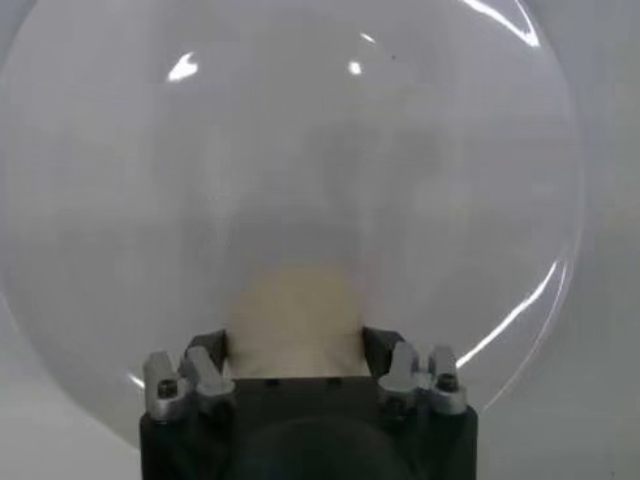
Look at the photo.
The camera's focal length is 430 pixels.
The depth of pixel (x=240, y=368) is 22.3 centimetres.
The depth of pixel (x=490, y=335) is 25.5 centimetres.
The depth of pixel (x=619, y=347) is 27.1 centimetres.
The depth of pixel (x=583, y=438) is 26.5 centimetres.
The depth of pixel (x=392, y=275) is 25.2 centimetres.
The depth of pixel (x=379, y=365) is 21.1 centimetres.
